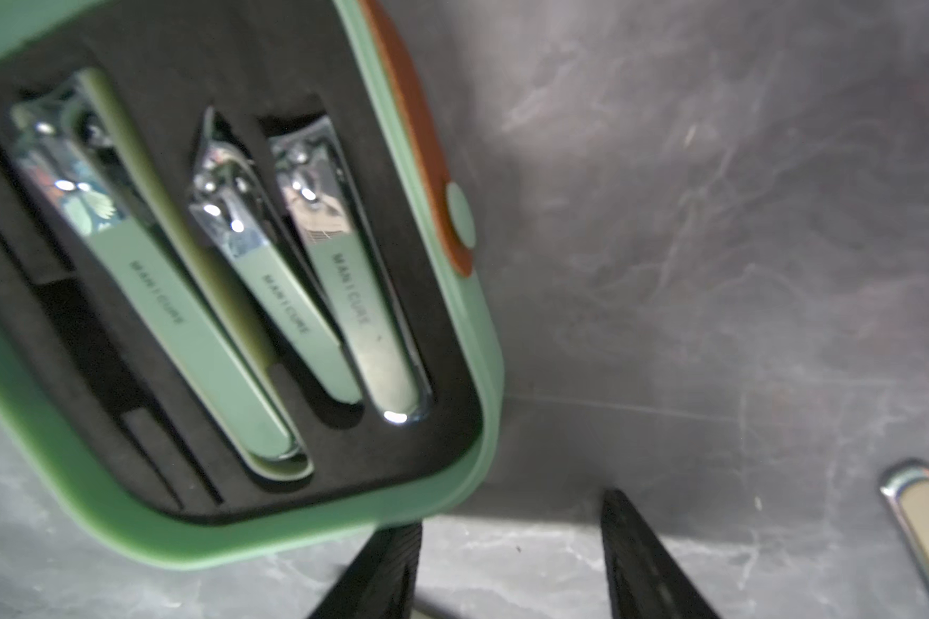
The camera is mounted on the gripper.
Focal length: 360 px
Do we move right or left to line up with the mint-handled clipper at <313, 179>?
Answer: Pretty sure it's left.
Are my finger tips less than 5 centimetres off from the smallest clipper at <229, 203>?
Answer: No.
